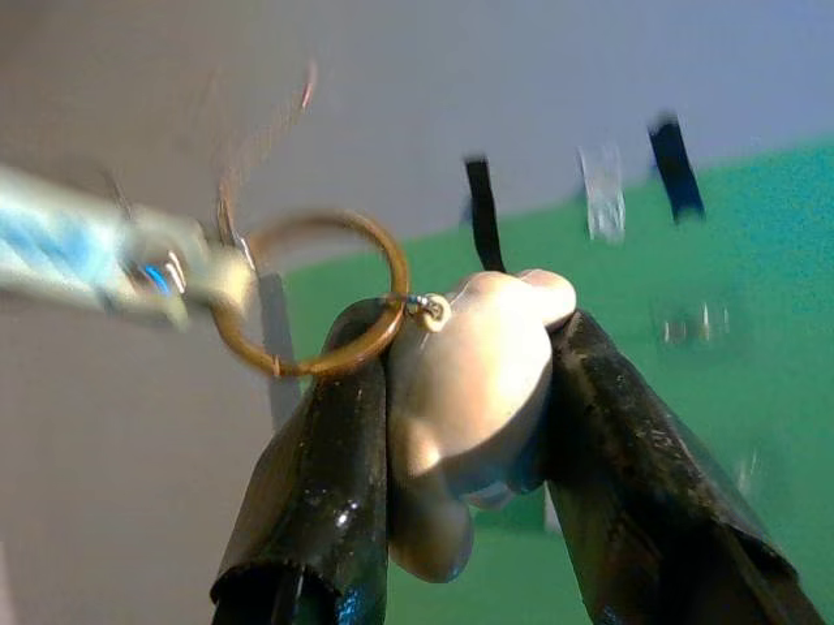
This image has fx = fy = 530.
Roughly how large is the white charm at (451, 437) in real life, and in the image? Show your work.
True size: about 4.6 cm
Edges: (413, 573), (498, 274)
Apparent size = sqrt((498 - 413)^2 + (573 - 274)^2) = 311 px
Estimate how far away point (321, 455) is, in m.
0.062
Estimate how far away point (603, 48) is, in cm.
35.1
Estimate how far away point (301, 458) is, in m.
0.062
